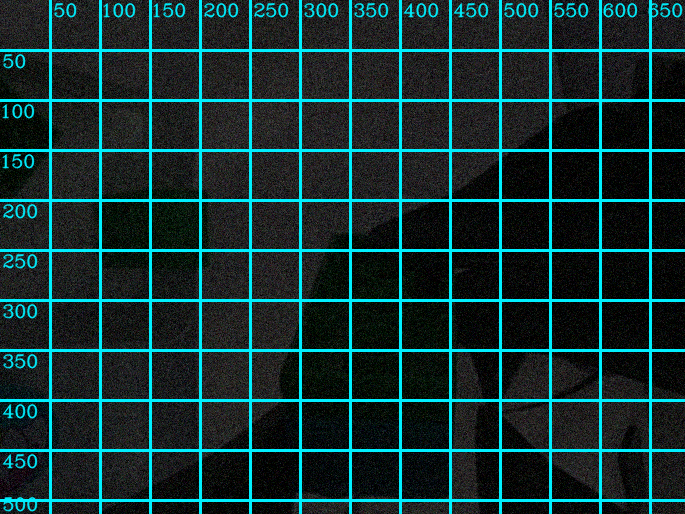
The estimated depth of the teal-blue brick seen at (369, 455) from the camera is 127 mm.
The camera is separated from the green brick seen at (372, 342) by 130 mm.
